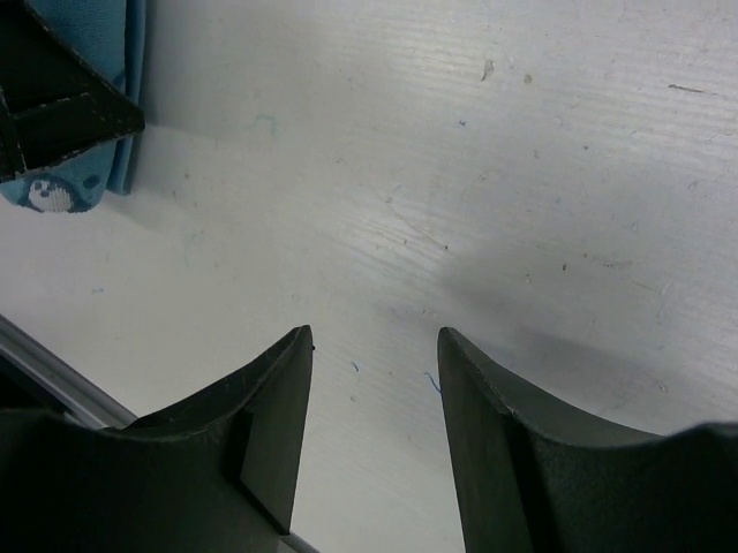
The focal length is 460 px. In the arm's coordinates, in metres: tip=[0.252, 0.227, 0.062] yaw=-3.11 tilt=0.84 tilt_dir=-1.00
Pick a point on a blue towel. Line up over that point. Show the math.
Blue towel: at (104, 29)
Spot straight below the gripper: (435, 305)
Offset right in the image ≈ -0.160 m
Offset up in the image ≈ 0.126 m
Image right, in the arm's axes = (cos(yaw), sin(yaw)) = (cos(-3.11), sin(-3.11)) = (-1.000, -0.032)
Image up, in the arm's axes = (-sin(yaw), cos(yaw)) = (0.032, -1.000)
Move = offset right · image right + offset up · image up = -0.160 · (-1.000, -0.032) + 0.126 · (0.032, -1.000) = (0.164, -0.121) m
Target = tip + move = (0.252, 0.227) + (0.164, -0.121) = (0.416, 0.106) m
Length of the move = √(0.164² + (-0.121)²) = 0.204 m
Lined up to begin with (within 0.02 m)? 0.204 ≥ 0.02, so no
